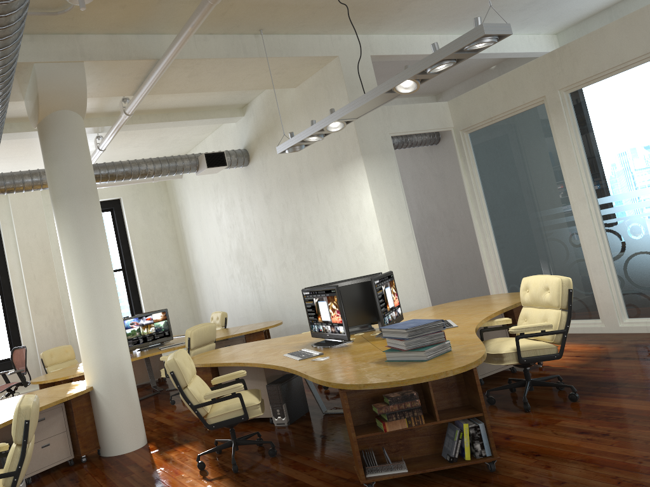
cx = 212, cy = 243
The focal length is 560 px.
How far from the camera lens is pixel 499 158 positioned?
764 cm

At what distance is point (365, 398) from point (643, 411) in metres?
2.04

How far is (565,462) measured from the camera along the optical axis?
11.4 ft

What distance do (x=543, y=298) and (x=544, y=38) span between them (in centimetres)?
655

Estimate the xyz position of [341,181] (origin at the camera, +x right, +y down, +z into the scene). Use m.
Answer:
(1.79, -0.87, 7.80)

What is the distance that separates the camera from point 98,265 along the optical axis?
19.7 ft

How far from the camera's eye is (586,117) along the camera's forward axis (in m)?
6.57

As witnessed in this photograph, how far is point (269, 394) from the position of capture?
18.7 ft

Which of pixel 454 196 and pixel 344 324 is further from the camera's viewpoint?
pixel 454 196

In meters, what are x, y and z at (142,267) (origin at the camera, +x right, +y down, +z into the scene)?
(-1.63, 0.57, 13.13)

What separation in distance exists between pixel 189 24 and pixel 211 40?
1.24 meters

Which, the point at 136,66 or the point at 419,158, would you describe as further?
the point at 419,158

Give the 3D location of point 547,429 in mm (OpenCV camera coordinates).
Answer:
(2429, 1351, 4082)

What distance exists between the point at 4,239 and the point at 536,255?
982 cm

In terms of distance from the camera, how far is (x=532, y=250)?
24.3 feet

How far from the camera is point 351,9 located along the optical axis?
6.82 meters

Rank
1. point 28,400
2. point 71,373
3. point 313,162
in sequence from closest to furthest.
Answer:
point 28,400, point 71,373, point 313,162

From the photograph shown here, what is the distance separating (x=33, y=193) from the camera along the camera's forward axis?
39.8 feet

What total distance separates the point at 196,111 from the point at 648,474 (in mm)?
7766

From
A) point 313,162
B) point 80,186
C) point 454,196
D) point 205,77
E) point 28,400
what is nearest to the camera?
point 28,400

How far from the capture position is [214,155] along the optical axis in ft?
31.0

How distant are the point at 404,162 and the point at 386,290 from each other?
8.45 metres

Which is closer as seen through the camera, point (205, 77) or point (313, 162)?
point (205, 77)
